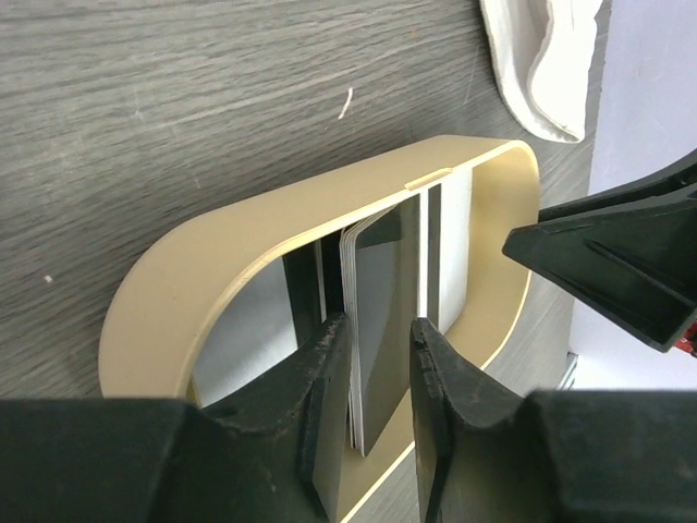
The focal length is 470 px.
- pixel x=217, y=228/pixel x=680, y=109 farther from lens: Pixel x=680, y=109.
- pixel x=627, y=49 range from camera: 378 mm.
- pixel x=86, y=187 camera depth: 112 mm.
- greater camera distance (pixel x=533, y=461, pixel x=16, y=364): Pixel x=16, y=364.
